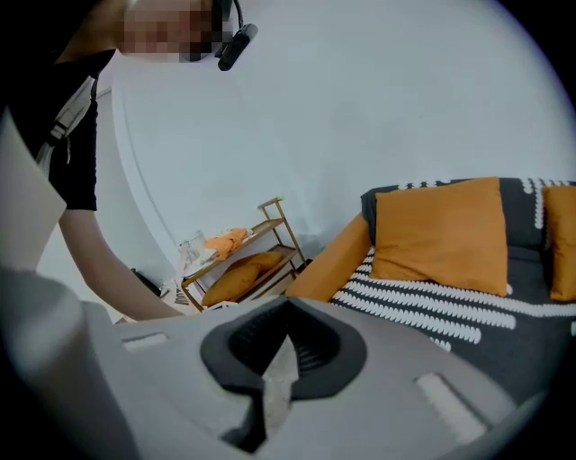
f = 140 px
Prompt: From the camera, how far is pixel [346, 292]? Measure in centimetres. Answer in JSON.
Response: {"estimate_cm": 47.0}

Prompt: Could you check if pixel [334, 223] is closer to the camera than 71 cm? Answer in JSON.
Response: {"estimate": false}

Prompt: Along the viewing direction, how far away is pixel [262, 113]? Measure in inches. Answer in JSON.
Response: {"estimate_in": 35.2}

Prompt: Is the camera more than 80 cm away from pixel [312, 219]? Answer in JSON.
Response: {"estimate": true}

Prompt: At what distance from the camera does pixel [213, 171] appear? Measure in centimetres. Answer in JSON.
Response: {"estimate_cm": 83.0}

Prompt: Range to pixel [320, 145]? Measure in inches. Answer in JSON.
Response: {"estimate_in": 29.2}

